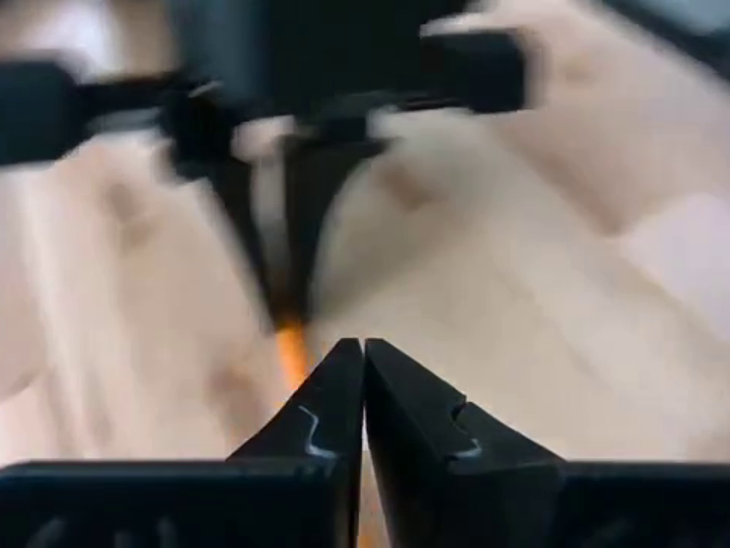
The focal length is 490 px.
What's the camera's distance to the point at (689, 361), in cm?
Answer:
About 18.1cm.
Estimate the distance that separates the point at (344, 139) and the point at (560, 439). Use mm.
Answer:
About 126mm apart.
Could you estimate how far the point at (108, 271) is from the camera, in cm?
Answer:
The depth is 22.8cm.
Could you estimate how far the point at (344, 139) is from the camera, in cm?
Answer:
It's 16.8cm away.
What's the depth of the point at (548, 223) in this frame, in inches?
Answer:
Approximately 8.4in.
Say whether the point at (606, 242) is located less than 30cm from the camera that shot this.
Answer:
Yes
